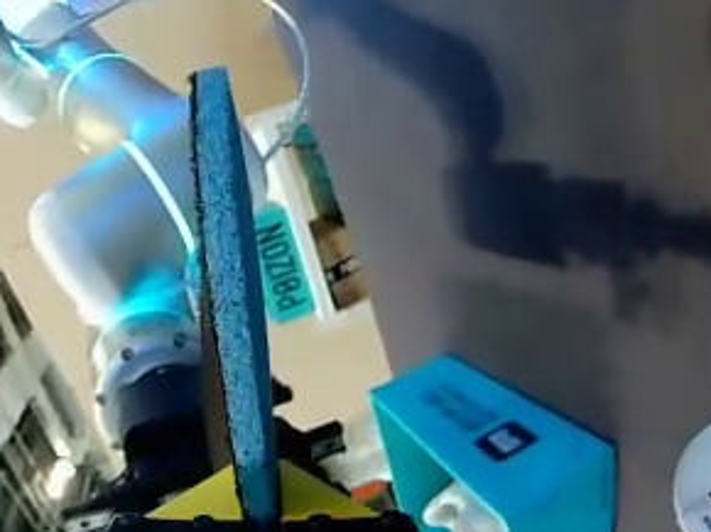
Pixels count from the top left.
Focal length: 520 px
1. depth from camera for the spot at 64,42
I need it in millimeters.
roughly 442 millimeters
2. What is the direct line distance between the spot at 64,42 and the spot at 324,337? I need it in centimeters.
roughly 220.8 centimeters
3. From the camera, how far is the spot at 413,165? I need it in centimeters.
roughly 67.0 centimeters
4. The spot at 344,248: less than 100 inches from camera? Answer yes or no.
yes
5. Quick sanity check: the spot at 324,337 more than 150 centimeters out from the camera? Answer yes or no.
yes
